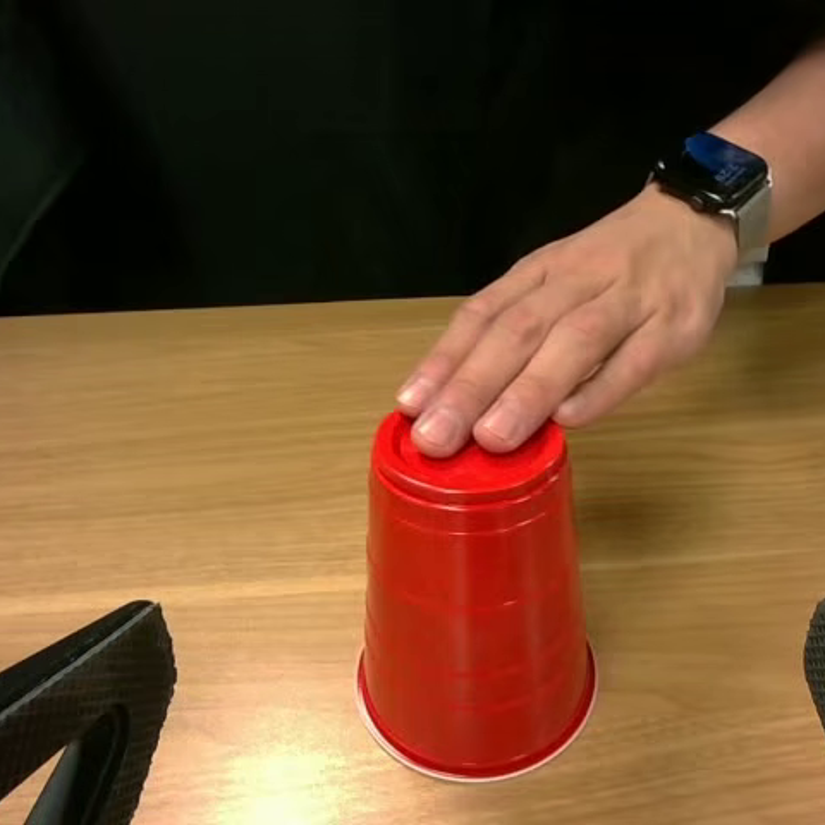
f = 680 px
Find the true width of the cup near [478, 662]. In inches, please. 2.9 inches
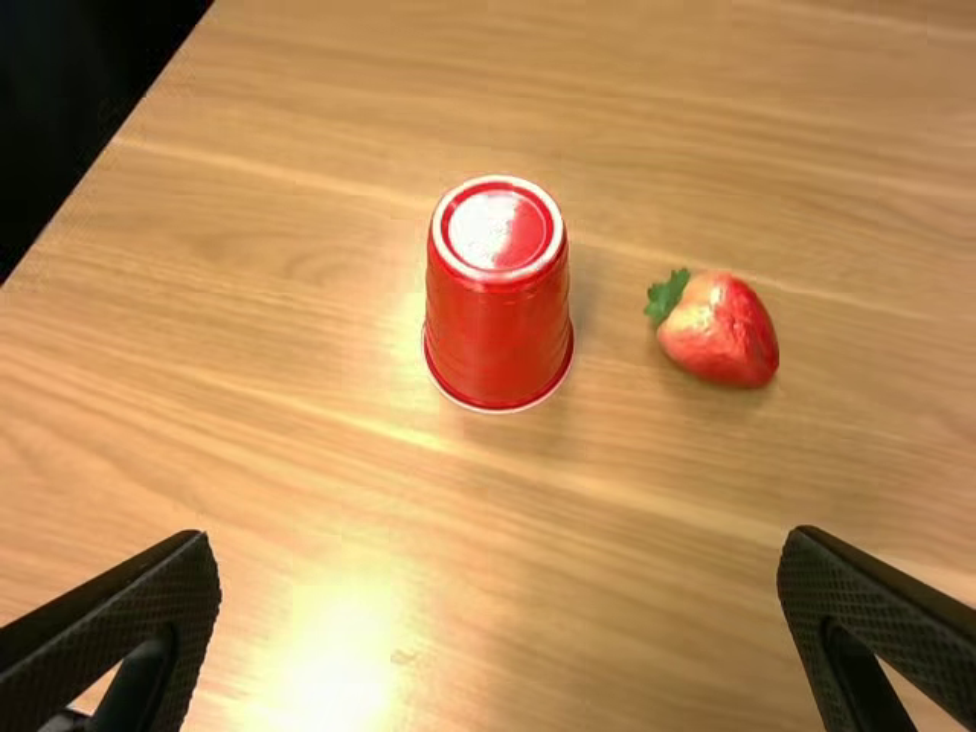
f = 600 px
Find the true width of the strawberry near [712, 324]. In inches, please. 2.6 inches
